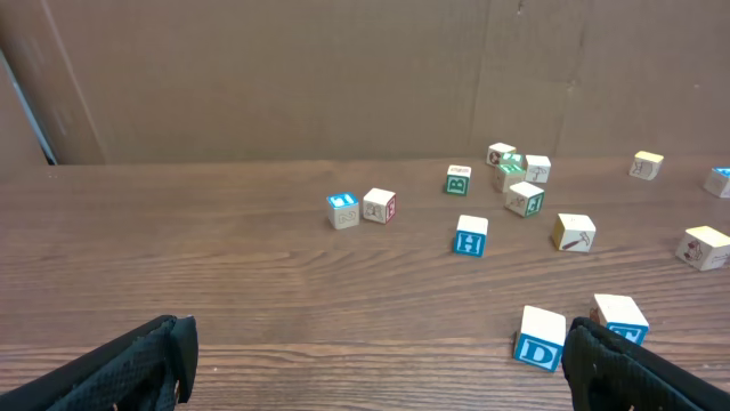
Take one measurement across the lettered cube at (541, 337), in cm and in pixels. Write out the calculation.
Real span ≈ 4.2 cm
Edges: (534, 365), (548, 310)
Apparent span = √((548 − 534)² + (365 − 310)²) = 57 px
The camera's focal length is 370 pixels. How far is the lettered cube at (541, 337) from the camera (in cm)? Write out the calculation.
Depth = focal length × real span / apparent span = 370 × 4.2 / 57 = 27.3 cm
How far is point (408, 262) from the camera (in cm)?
38.3
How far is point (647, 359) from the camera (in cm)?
7.1
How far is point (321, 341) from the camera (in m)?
0.295
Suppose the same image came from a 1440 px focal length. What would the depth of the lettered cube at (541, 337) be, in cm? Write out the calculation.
Depth = focal length × real span / apparent span = 1440 × 4.2 / 57 = 106.1 cm
